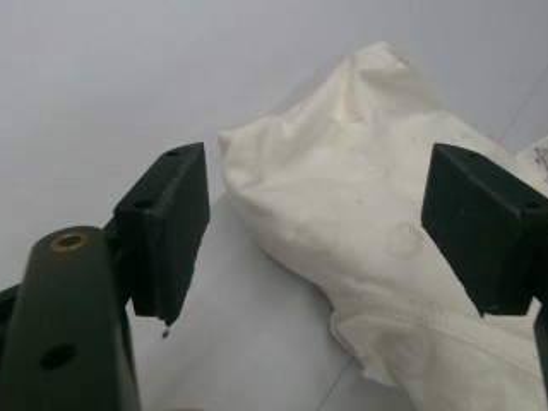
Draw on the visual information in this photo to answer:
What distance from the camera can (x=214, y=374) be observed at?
13.9 cm

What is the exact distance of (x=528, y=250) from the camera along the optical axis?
73 mm

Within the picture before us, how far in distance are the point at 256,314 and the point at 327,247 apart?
4.0cm

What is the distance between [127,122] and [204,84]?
0.045 m

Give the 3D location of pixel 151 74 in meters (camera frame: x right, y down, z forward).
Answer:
(-0.064, -0.069, 0.197)

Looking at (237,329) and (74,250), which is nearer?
(74,250)

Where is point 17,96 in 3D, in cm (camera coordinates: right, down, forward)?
(-11.9, -5.1, 17.7)

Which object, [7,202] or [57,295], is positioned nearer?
[57,295]

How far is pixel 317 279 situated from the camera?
0.156 metres

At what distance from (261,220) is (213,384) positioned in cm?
6.7

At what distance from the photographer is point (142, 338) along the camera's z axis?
0.141 meters

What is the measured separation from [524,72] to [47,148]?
0.301 metres

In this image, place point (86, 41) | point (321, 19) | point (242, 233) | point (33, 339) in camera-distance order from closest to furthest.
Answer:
point (33, 339) → point (242, 233) → point (86, 41) → point (321, 19)

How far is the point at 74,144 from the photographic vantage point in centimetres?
17.1

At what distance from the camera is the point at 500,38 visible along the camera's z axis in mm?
270

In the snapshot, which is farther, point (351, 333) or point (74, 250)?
point (351, 333)

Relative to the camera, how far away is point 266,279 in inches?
6.26

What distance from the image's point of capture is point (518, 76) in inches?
9.92

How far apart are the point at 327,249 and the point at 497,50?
0.221 metres

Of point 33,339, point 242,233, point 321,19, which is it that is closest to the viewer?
point 33,339

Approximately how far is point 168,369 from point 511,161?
209 mm

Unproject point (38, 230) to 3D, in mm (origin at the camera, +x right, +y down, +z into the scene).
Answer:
(-94, 10, 152)

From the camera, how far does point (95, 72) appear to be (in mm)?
191
